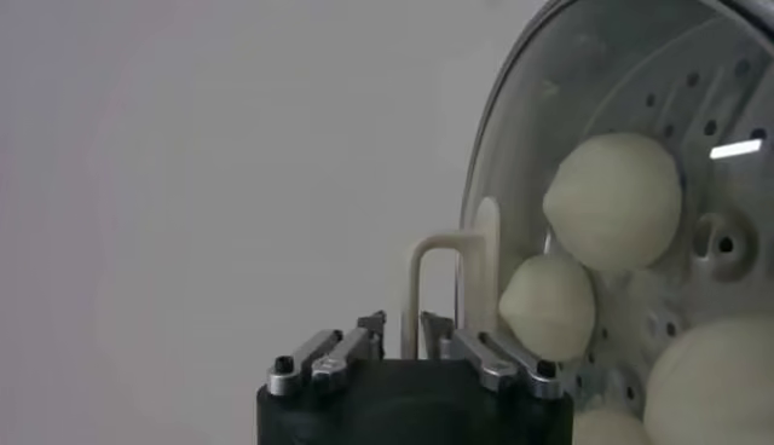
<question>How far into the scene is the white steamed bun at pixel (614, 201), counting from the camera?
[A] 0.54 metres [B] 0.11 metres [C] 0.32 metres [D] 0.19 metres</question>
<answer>D</answer>
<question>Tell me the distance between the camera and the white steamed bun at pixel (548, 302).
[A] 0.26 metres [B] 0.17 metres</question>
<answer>A</answer>
